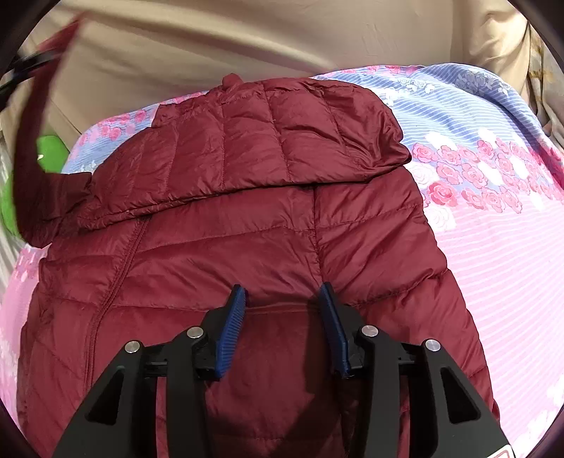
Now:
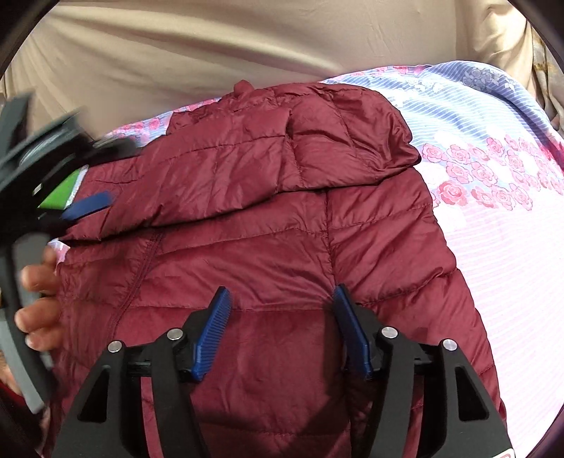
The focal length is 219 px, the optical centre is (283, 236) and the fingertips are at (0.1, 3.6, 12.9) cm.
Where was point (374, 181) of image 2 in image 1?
[363, 179]
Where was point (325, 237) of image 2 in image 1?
[313, 236]
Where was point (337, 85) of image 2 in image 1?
[328, 82]
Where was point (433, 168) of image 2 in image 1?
[423, 168]
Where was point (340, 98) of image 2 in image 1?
[331, 95]
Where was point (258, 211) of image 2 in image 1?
[244, 207]
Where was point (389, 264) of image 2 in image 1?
[378, 265]
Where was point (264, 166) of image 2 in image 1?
[251, 160]
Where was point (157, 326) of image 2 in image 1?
[139, 327]
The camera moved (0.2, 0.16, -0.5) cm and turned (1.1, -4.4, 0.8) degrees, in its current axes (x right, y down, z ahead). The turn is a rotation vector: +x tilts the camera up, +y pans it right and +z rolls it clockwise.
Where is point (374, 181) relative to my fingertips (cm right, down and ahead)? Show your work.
Same point in image 1: (363, 179)
Lens distortion: small
Corrected for the turn = (363, 179) rotated by (-1.1, 4.4, -0.8) degrees = (381, 180)
Shift in x = 381 - 374 = 7 px, too small to triangulate
Estimated depth: about 15.7 cm
Right of the camera: about 7.1 cm
Down from the camera: about -4.3 cm
From the fingertips = (right, down, depth) - fingertips = (7.1, -4.3, 15.7) - (0.1, 3.6, 12.9) = (7.0, -7.9, 2.8) cm
Between the fingers? no
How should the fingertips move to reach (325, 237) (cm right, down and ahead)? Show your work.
Same point in image 1: (313, 236)
Lens distortion: small
Corrected for the turn = (313, 236) rotated by (-1.1, 4.4, -0.8) degrees = (330, 240)
Shift in x = 330 - 325 = 5 px, too small to triangulate
Estimated depth: about 13.9 cm
Right of the camera = (x - centre x) * depth / focal length = (325 - 283) * 13.9 / 219 = 2.7 cm
Down from the camera = (y - centre y) * depth / focal length = (237 - 236) * 13.9 / 219 = 0.1 cm
From the fingertips = (right, down, depth) - fingertips = (2.7, 0.1, 13.9) - (0.1, 3.6, 12.9) = (2.6, -3.5, 1.0) cm
Between the fingers? no
